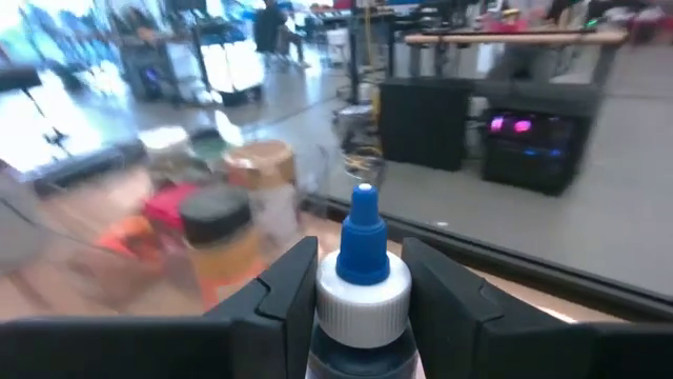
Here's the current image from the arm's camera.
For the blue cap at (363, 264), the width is 11 mm.
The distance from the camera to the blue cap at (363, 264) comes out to 86 mm.
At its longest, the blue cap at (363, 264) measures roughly 25 mm.
